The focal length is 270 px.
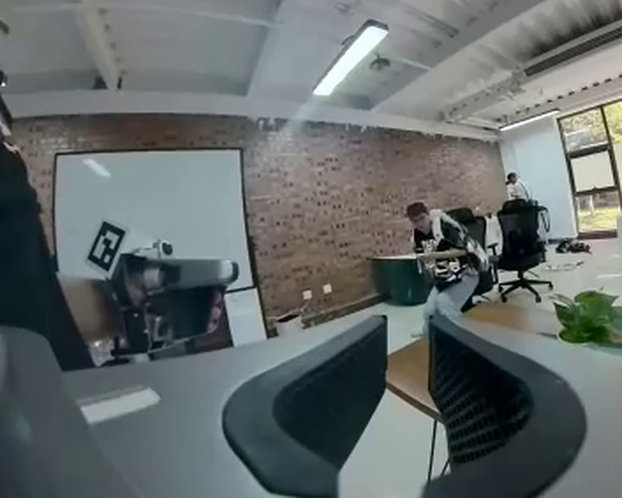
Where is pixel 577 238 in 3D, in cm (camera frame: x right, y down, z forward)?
(489.0, 8.1, 340.0)

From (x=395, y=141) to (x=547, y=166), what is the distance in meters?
3.208

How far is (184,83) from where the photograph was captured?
104.24 inches

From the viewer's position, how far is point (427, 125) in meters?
3.817

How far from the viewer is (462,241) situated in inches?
85.24

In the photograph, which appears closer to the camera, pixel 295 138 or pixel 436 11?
pixel 436 11

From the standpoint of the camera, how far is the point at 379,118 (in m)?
3.509

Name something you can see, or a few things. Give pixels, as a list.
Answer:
- large white board (155,206)

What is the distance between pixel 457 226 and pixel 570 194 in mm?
3559

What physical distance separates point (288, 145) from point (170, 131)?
129.8 cm

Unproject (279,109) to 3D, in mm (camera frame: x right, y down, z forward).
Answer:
(-461, -1626, 3016)

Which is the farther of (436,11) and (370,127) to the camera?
(370,127)

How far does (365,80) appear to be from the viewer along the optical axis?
2.896m

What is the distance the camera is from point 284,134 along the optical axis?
3055 millimetres

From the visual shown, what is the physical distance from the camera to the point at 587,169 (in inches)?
116.15

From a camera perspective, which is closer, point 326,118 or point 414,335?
point 414,335

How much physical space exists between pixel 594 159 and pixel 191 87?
6423 mm

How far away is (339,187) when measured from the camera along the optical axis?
331.9 centimetres
